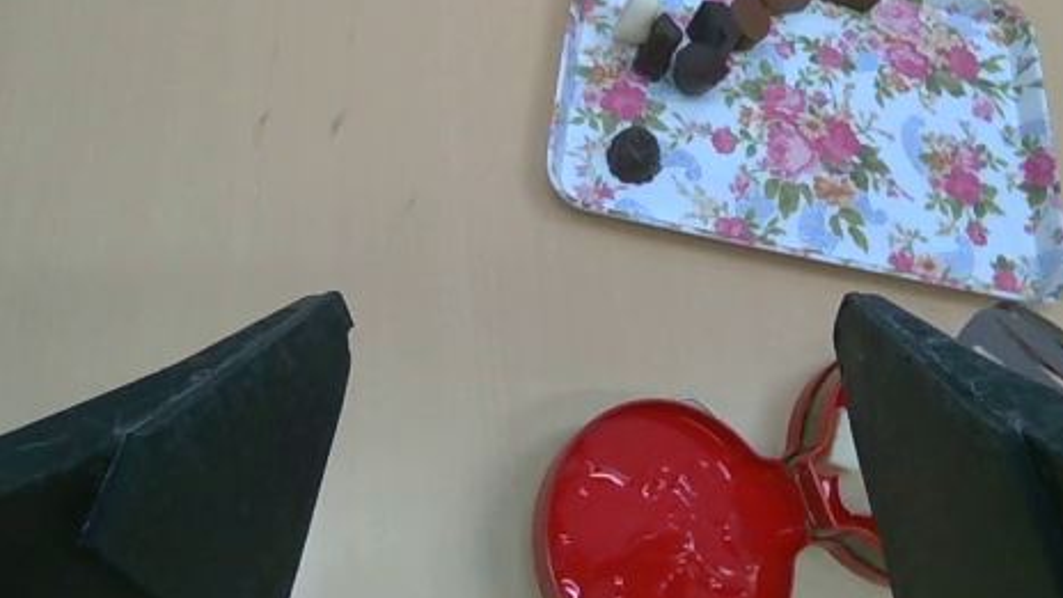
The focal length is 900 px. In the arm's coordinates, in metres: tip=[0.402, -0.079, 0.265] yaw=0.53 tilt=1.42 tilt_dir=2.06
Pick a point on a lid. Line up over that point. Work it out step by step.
Lid: at (670, 530)
Where the gripper would land: (454, 554)
Gap right in the picture ≈ 0.082 m
Gap up in the picture ≈ 0.008 m
Picture right, in the arm's axes = (cos(yaw), sin(yaw)) = (cos(0.53), sin(0.53)) = (0.863, 0.506)
Picture up, in the arm's axes = (-sin(yaw), cos(yaw)) = (-0.506, 0.863)
Move = gap right × picture right + gap up × picture up = 0.082 × (0.863, 0.506) + 0.008 × (-0.506, 0.863) = (0.067, 0.048) m
Goal = tip + move = (0.402, -0.079) + (0.067, 0.048) = (0.469, -0.031) m
Distance to move = √(0.067² + 0.048²) = 0.082 m
Lined up before moving (within 0.02 m)? 0.082 ≥ 0.02, so no
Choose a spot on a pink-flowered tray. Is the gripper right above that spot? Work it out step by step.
Pink-flowered tray: at (883, 140)
Where the gripper would land: (454, 554)
Gap right in the picture ≈ 0.219 m
Gap up in the picture ≈ 0.227 m
Picture right, in the arm's axes = (cos(yaw), sin(yaw)) = (cos(0.53), sin(0.53)) = (0.863, 0.506)
Picture up, in the arm's axes = (-sin(yaw), cos(yaw)) = (-0.506, 0.863)
Move = gap right × picture right + gap up × picture up = 0.219 × (0.863, 0.506) + 0.227 × (-0.506, 0.863) = (0.074, 0.307) m
Goal = tip + move = (0.402, -0.079) + (0.074, 0.307) = (0.476, 0.228) m
Distance to move = √(0.074² + 0.307²) = 0.316 m
Lined up (within 0.02 m)? 0.316 ≥ 0.02, so no
